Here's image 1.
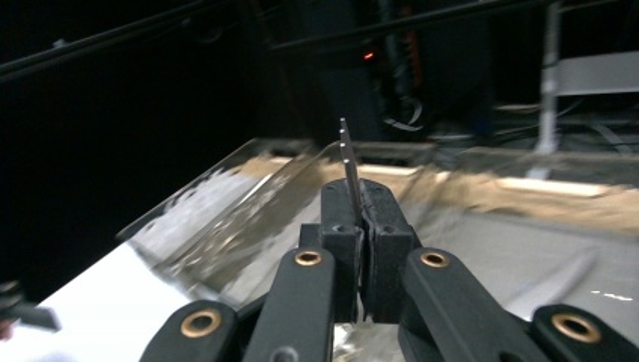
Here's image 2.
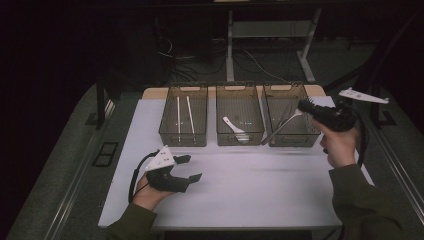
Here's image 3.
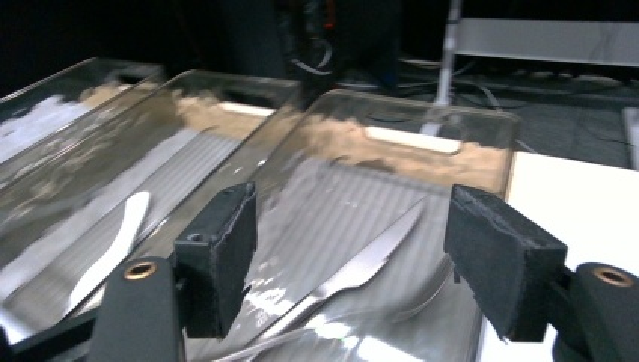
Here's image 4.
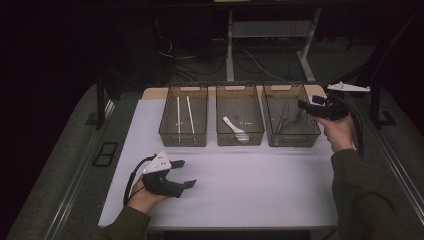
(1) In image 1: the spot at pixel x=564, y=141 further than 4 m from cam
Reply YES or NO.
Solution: NO
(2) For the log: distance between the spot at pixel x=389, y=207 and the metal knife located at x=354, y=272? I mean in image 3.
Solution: 0.07 m
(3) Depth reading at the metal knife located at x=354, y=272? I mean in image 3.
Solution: 0.24 m
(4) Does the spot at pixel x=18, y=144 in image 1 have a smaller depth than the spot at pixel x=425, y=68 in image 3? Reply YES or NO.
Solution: YES
